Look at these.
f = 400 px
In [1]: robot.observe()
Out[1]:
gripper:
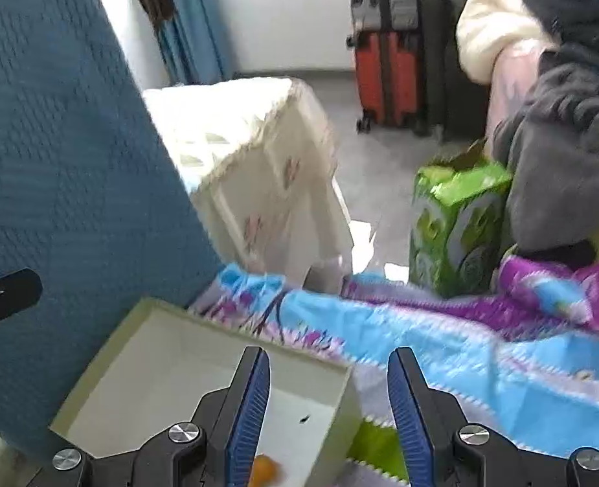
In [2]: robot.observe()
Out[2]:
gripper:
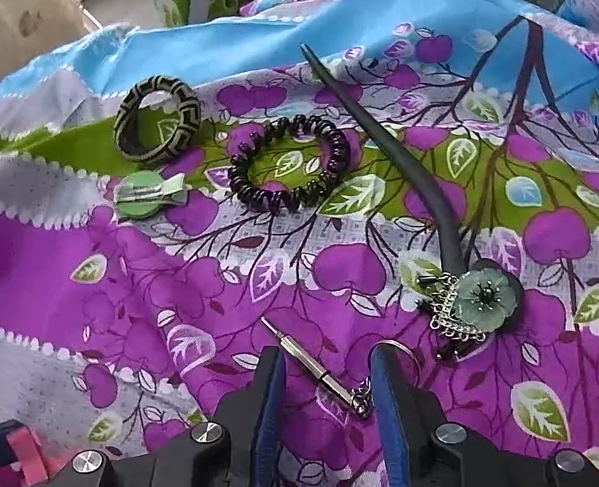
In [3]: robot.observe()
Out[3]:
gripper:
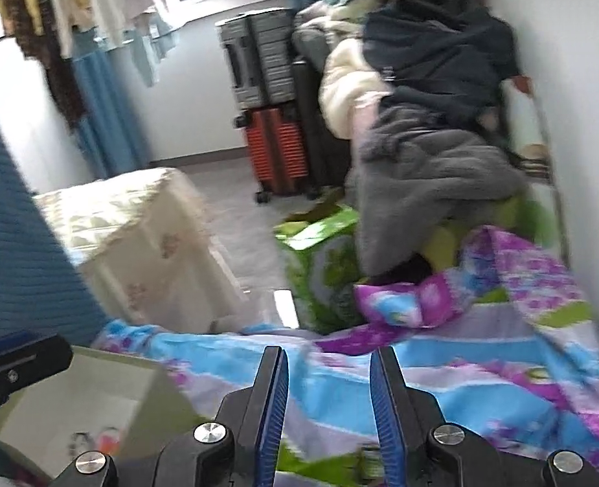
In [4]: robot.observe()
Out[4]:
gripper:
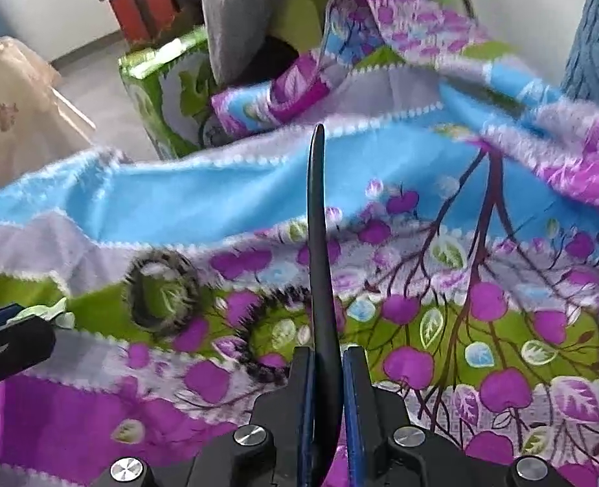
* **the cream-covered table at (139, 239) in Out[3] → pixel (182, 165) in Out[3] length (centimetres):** 191
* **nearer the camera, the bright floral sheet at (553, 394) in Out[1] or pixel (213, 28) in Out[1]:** bright floral sheet at (553, 394) in Out[1]
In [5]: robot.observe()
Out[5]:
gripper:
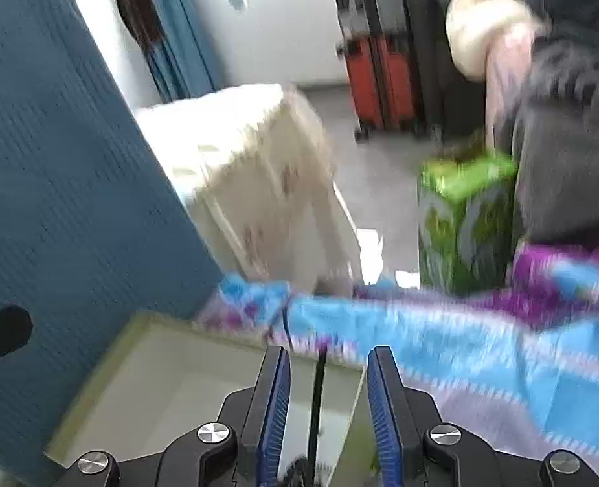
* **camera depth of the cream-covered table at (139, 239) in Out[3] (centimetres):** 77
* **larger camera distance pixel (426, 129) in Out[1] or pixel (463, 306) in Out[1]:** pixel (426, 129) in Out[1]
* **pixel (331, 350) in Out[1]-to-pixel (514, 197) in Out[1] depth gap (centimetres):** 22
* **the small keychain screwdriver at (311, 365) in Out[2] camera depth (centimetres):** 13
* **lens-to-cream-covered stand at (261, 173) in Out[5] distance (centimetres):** 64
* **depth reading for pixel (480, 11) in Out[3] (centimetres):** 82
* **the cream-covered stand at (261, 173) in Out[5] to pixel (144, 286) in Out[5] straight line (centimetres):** 30
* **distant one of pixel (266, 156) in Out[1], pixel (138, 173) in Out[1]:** pixel (266, 156) in Out[1]
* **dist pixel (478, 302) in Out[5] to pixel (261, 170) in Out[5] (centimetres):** 49
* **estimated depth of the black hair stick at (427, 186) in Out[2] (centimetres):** 15
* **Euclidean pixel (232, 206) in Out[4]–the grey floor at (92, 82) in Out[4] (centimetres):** 178
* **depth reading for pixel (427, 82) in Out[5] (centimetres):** 128
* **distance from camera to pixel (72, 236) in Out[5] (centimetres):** 33
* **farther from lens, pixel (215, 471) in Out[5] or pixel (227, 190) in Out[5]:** pixel (227, 190) in Out[5]
